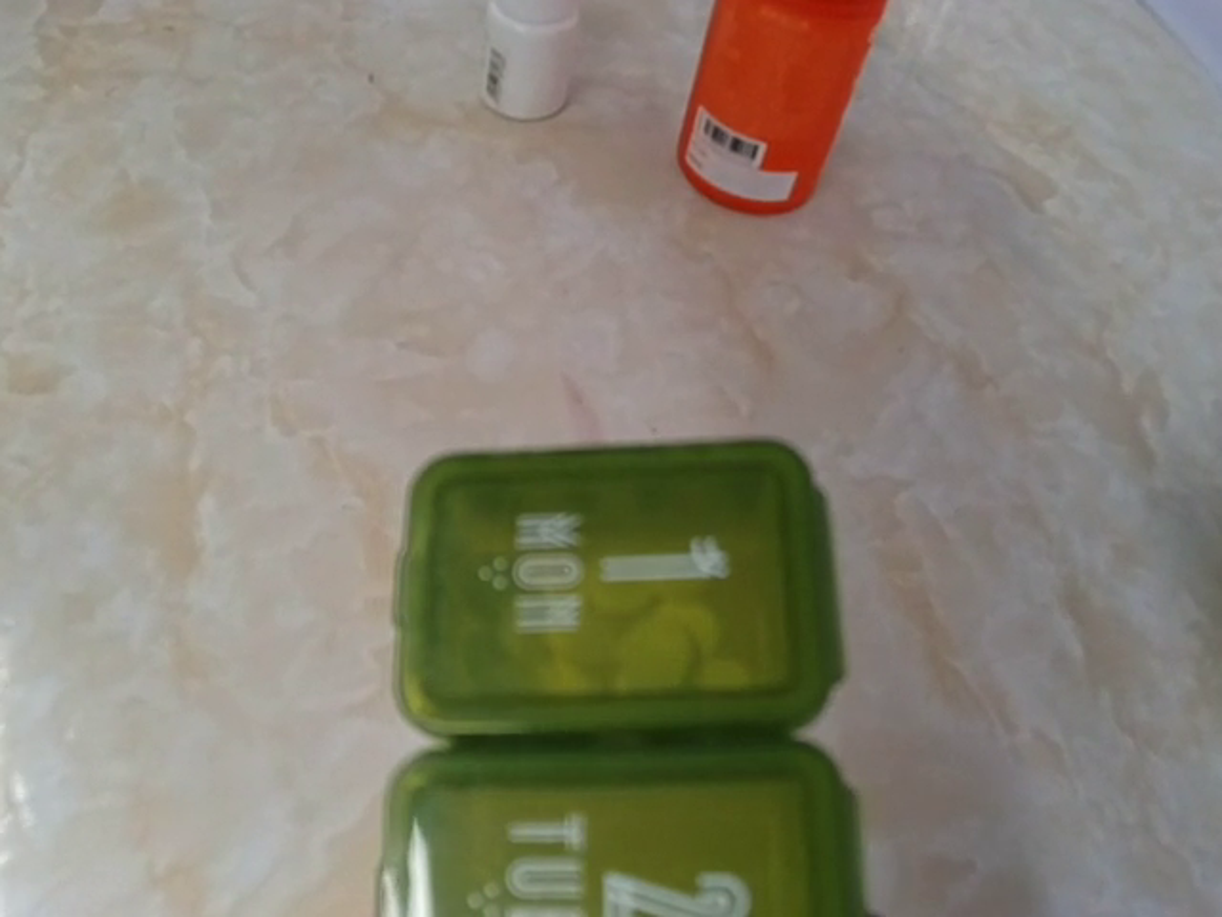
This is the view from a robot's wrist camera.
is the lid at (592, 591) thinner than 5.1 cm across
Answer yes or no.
yes
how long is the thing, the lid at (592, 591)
close to 4.0 cm
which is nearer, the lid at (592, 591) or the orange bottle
The lid is the nearer one.
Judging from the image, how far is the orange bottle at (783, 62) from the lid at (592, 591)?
About 24.4 cm.
